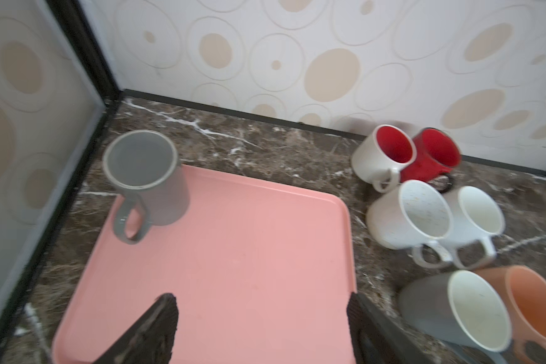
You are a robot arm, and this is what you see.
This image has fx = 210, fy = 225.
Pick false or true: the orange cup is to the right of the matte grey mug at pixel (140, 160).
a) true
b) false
a) true
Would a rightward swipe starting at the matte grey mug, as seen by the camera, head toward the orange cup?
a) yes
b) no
a) yes
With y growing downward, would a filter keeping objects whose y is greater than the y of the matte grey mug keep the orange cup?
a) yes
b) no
a) yes
